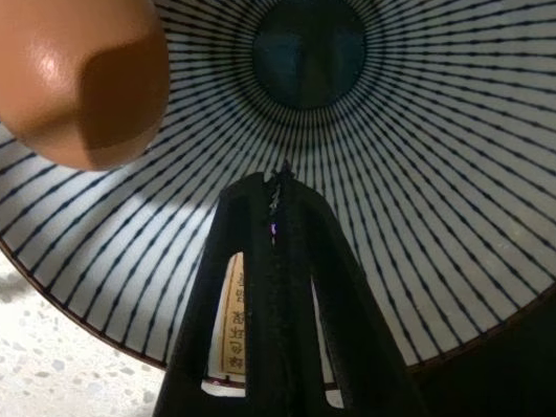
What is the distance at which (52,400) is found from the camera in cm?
21.4

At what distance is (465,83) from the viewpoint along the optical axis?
18.5 cm

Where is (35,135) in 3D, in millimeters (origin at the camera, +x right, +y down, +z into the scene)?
(-53, -16, 143)

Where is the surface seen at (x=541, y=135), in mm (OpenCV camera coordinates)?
(69, -19, 186)

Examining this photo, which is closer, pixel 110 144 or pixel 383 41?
pixel 110 144

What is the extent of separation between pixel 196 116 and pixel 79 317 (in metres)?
0.062

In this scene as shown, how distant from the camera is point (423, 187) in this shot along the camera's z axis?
0.191m

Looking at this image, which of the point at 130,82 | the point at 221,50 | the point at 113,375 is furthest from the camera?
the point at 113,375

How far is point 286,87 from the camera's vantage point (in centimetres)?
18.3

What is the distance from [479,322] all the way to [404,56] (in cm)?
7.5

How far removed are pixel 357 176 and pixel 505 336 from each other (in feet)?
0.254

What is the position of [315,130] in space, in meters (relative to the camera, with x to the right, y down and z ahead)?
(0.010, -0.021, 0.187)

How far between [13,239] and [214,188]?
0.179 feet

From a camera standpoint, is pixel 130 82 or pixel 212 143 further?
pixel 212 143

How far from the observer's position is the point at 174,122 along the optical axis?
0.583ft

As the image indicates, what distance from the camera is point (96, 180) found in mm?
174

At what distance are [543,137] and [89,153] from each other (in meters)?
0.118

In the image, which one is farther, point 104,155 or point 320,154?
point 320,154

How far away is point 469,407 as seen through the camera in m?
0.230

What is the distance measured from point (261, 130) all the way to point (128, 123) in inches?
1.89

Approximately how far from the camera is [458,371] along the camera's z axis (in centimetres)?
22.5

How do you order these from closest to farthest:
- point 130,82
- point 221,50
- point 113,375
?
point 130,82, point 221,50, point 113,375

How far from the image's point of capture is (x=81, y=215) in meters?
0.173
